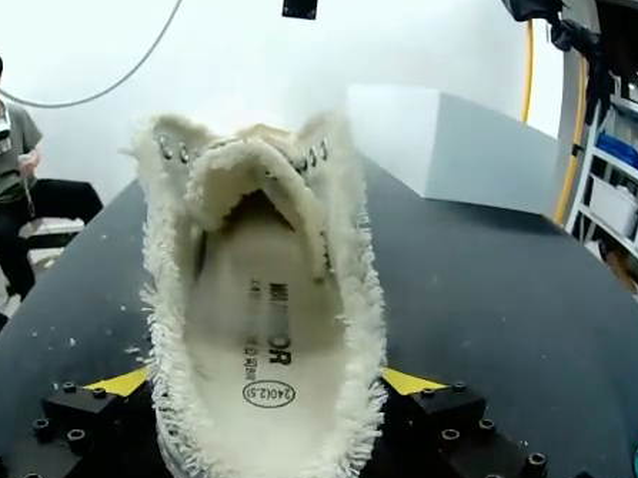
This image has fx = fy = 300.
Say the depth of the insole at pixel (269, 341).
roughly 4.4 inches

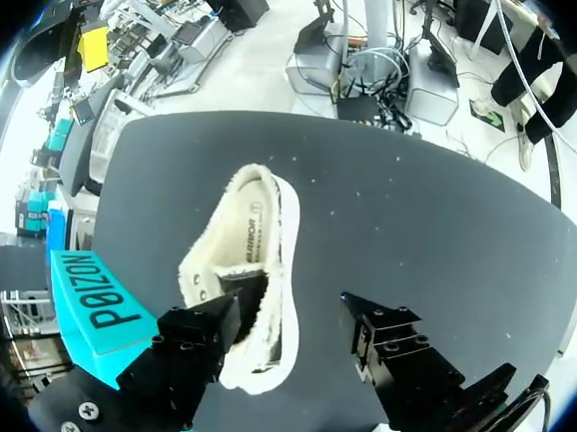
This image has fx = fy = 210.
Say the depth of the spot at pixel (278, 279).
roughly 6.2 inches

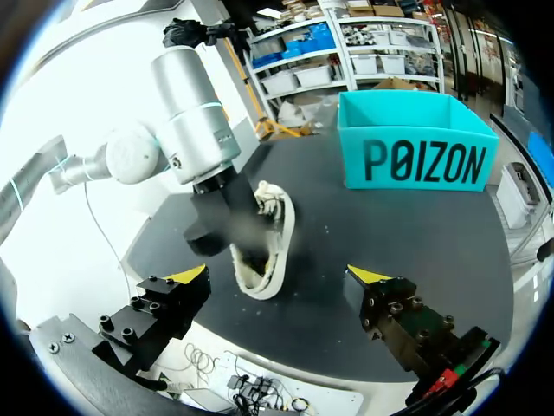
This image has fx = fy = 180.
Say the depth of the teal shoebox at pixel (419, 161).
roughly 11.1 inches

